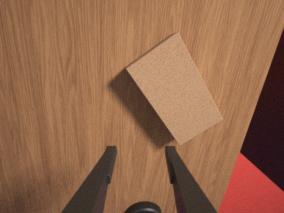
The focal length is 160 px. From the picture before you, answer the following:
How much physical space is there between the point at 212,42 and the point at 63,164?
346 mm

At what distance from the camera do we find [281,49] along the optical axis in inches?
23.70

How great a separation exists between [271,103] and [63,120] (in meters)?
0.753

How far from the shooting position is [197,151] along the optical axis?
32.4cm

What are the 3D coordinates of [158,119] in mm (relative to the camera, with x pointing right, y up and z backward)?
(31, -25, -290)

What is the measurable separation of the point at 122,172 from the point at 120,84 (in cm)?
18.4

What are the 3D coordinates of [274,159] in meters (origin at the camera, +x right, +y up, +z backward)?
(0.514, -0.207, -0.605)

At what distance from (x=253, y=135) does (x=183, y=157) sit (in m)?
0.568

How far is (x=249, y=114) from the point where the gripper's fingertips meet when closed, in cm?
27.3

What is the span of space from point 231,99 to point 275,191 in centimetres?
182.8

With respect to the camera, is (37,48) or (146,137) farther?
(146,137)

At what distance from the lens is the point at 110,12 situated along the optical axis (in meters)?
0.225

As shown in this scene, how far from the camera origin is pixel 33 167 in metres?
0.299

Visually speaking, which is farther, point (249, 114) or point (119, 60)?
point (249, 114)

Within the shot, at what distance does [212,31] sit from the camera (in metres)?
0.247

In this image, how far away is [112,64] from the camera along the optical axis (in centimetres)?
24.9

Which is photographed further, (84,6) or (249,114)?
(249,114)

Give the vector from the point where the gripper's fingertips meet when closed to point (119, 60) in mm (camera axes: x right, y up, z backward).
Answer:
(-35, 110, -114)

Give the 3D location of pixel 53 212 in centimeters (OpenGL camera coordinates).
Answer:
(-19.5, -23.3, -34.2)

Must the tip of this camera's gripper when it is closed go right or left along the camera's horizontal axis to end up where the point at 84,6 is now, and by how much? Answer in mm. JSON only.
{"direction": "left", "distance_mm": 80}

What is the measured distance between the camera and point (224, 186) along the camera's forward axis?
367 millimetres

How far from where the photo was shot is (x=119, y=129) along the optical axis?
0.289 meters

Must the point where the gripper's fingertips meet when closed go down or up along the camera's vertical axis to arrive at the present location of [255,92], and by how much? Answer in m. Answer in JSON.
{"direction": "up", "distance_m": 0.063}

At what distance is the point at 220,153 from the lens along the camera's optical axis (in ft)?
1.089

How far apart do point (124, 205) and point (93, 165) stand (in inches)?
5.13
